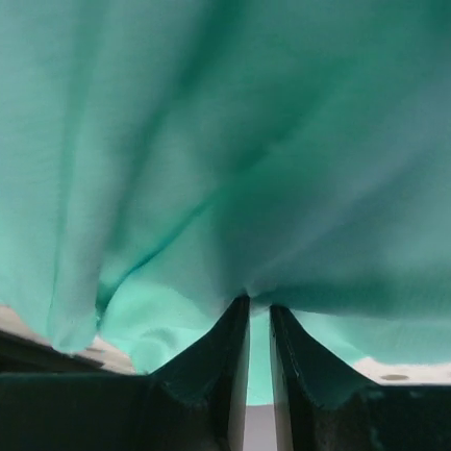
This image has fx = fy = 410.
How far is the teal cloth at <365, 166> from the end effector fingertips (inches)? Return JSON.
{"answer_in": 2.5}

